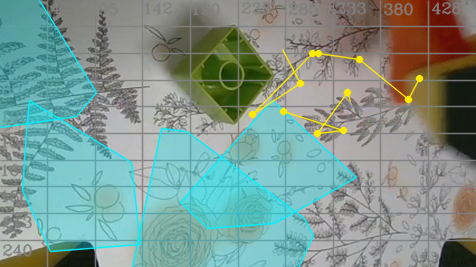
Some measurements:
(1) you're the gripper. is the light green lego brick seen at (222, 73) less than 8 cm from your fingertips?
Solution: no
